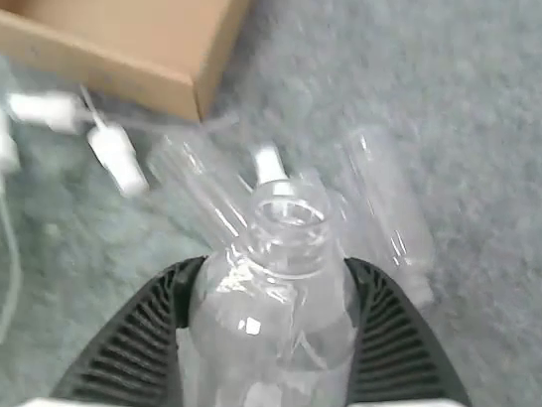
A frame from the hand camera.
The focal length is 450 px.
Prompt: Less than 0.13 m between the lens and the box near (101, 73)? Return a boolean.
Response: False

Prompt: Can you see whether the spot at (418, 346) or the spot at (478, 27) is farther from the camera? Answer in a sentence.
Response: The spot at (478, 27), it's more distant.

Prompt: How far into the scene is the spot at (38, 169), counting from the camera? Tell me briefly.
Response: 0.301 m from the camera.

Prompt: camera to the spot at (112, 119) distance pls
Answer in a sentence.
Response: Its depth is about 0.314 m.

